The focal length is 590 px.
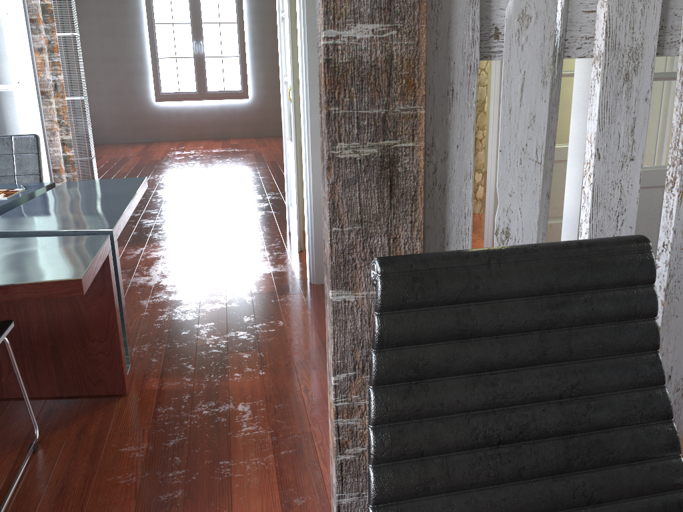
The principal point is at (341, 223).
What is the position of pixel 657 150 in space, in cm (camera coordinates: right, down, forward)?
(208, -48, 389)

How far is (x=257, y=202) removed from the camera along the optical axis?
5.65 meters

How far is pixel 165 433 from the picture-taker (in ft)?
7.00

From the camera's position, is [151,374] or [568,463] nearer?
[568,463]

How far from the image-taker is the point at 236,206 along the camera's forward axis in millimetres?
5505

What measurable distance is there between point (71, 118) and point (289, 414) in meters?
2.67

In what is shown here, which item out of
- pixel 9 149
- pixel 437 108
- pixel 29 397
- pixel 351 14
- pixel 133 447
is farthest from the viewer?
pixel 9 149

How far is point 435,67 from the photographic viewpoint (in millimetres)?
1060

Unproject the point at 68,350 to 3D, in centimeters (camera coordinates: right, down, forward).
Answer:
(-107, 50, 232)

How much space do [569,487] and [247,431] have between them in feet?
4.93

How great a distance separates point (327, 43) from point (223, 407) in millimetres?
1711

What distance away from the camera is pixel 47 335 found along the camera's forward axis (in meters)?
2.30

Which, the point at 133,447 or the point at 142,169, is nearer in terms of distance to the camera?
the point at 133,447

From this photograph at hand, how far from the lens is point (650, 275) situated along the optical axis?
0.86m

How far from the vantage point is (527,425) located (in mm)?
833

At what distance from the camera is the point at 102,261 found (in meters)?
2.11

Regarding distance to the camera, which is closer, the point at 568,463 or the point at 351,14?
the point at 568,463

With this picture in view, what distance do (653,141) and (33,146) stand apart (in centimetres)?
385

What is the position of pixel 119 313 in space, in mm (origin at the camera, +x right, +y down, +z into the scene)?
(-879, 356, 2335)

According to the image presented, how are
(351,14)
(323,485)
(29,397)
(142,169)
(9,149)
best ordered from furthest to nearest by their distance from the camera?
(142,169) → (9,149) → (29,397) → (323,485) → (351,14)

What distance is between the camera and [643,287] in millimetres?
864

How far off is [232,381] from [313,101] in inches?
61.9

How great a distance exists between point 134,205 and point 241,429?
131cm
